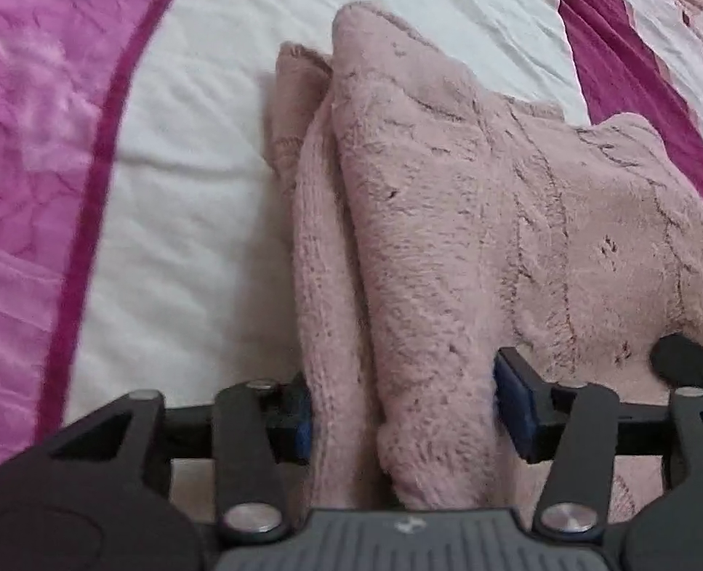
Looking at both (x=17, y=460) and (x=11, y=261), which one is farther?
(x=11, y=261)

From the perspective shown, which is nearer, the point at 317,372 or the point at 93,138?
the point at 317,372

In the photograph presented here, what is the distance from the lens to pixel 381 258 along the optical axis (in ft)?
0.43

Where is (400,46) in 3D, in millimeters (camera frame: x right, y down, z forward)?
(17, -90, 190)

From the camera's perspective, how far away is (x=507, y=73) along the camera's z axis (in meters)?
0.33

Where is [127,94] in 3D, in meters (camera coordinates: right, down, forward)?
(-0.087, -0.070, 0.185)

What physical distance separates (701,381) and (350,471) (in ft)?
0.47

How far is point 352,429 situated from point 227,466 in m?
0.04

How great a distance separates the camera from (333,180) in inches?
5.87

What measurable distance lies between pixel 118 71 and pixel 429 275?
0.490ft

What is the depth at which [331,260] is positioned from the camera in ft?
0.44

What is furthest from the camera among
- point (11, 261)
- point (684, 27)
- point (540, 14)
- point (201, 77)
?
point (684, 27)

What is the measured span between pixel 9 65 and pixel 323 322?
15.8 centimetres

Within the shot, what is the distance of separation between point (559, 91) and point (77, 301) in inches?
13.51

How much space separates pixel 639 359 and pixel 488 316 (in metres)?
0.09

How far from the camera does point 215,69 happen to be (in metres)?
0.21

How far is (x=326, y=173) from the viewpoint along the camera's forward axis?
150 millimetres

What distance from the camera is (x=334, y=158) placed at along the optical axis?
15.7 cm

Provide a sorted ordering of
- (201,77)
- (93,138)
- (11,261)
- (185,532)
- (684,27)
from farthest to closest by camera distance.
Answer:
1. (684,27)
2. (201,77)
3. (93,138)
4. (11,261)
5. (185,532)

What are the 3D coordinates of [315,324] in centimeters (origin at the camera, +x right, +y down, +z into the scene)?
(-0.8, 0.9, 12.5)

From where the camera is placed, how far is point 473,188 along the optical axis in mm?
160

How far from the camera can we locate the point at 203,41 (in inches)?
8.47

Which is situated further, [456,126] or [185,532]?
[456,126]
